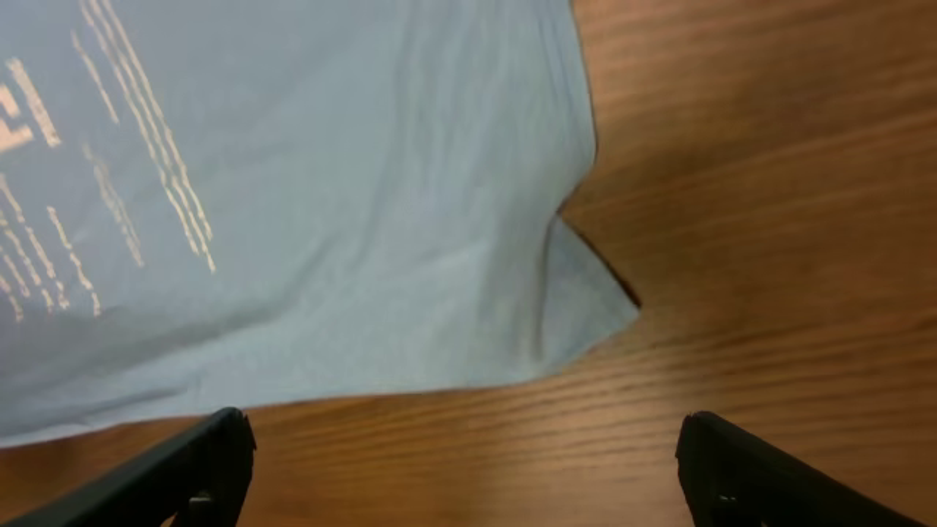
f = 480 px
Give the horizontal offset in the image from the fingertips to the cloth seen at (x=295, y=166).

10 centimetres left.

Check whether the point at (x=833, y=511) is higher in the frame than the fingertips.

No.

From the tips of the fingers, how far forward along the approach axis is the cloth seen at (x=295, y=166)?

20 centimetres.

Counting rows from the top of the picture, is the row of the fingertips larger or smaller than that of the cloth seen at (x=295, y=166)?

Larger.

